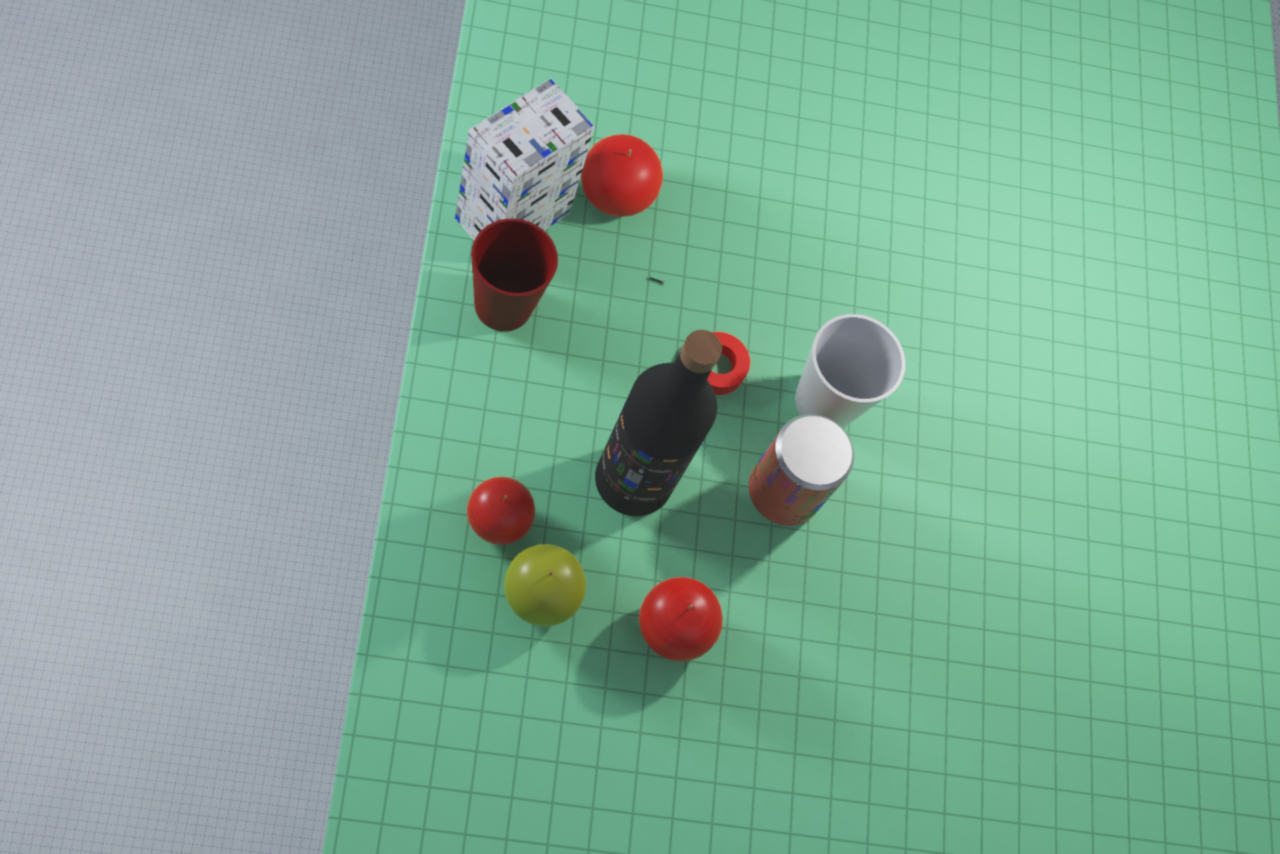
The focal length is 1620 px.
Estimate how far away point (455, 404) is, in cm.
153.5
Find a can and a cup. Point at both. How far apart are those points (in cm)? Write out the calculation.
Can: pixel (801, 469), depth ≈ 145.4 cm
Cup: pixel (849, 369), depth ≈ 159.8 cm
Gap across the image ≈ 11.3 cm
Depth gap = 159.8 - 145.4 = 14.4 cm
Distance = √(gap across the image² + depth gap²) = √(11.3² + 14.4²) = 18.3 cm
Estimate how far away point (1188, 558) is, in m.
1.618
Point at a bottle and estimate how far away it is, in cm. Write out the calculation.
Pixel: (660, 429)
Edge pixels: (625, 402), (702, 441)
Span in pixels = √((702 - 625)² + (441 - 402)²) = 86 px
True span ≈ 7.2 cm
Distance = focal length × true span / span in pixels = 1620 × 7.2 / 86 = 135.6 cm
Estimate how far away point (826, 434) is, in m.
1.472
